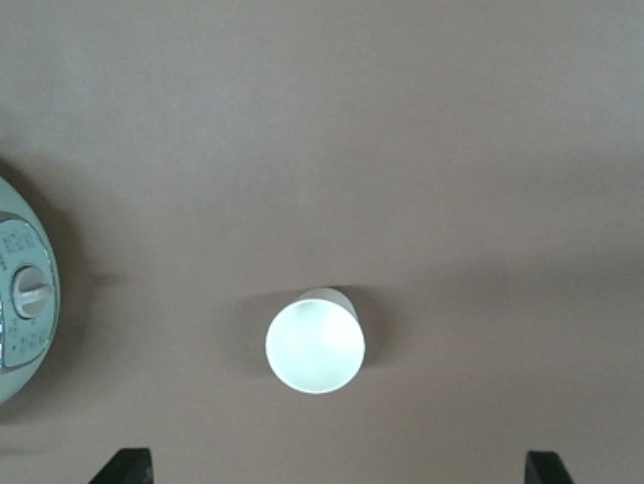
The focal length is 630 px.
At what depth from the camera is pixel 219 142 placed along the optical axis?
0.56 metres

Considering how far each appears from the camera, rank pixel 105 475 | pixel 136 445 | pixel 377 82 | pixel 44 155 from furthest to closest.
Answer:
pixel 136 445 → pixel 44 155 → pixel 377 82 → pixel 105 475

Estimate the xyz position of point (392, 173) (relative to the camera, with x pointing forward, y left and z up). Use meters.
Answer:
(0.550, -0.062, 0.060)

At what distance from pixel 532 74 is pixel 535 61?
11mm

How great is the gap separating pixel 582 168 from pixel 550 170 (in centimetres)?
2.9

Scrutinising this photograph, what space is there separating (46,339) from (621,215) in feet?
1.66

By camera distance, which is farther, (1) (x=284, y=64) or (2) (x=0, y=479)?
(2) (x=0, y=479)

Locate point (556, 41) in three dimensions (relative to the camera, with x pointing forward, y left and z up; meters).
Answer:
(0.520, -0.199, 0.170)

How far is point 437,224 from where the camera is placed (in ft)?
1.82

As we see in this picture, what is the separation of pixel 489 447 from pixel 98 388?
370 millimetres

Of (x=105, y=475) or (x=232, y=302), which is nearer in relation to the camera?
(x=105, y=475)

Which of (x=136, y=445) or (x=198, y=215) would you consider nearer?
(x=198, y=215)

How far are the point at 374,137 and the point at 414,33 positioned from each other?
94 millimetres

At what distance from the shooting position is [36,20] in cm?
55.5

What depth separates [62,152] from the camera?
57.2cm

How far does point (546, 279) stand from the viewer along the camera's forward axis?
1.812ft

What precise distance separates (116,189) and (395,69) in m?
0.27

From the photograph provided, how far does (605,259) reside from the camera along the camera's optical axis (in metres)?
0.55

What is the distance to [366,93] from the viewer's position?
1.775 ft

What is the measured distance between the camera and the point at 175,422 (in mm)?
605

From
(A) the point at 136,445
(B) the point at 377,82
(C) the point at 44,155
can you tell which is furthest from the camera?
(A) the point at 136,445

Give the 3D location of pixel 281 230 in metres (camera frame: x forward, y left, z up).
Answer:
(0.567, 0.035, 0.010)

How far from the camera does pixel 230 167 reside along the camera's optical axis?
56.1cm
